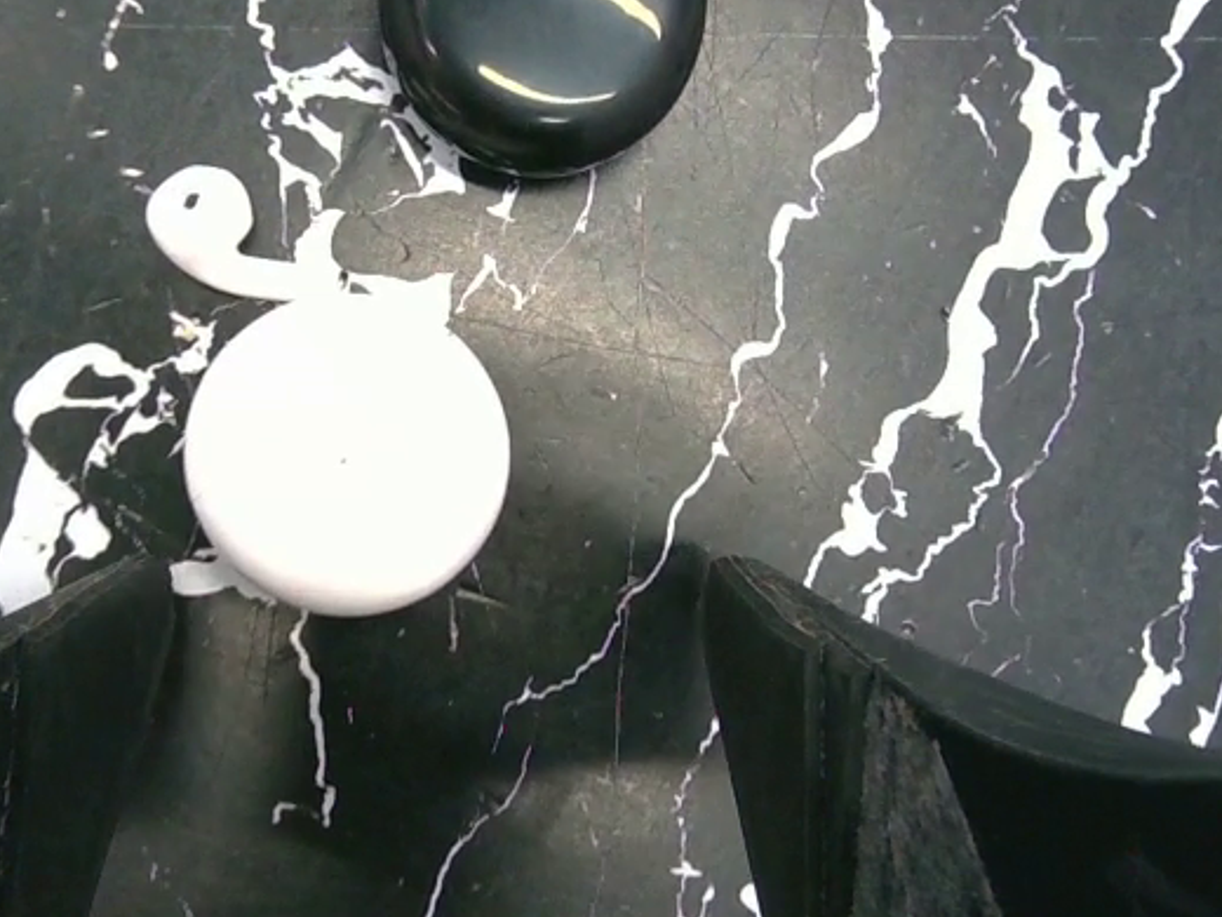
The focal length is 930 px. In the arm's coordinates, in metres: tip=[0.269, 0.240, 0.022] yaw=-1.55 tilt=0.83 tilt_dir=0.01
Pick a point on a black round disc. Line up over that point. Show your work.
Black round disc: at (539, 15)
Going straight down, the gripper lands at: (435, 573)
Offset right in the picture ≈ 0.015 m
Offset up in the picture ≈ 0.083 m
Picture right, in the arm's axes = (cos(yaw), sin(yaw)) = (cos(-1.55), sin(-1.55)) = (0.021, -1.000)
Picture up, in the arm's axes = (-sin(yaw), cos(yaw)) = (1.000, 0.021)
Move = offset right × picture right + offset up × picture up = 0.015 × (0.021, -1.000) + 0.083 × (1.000, 0.021) = (0.083, -0.013) m
Target = tip + move = (0.269, 0.240) + (0.083, -0.013) = (0.352, 0.227) m
Distance to move = √(0.083² + (-0.013)²) = 0.084 m
Lined up already (within 0.02 m)? 0.084 ≥ 0.02, so no
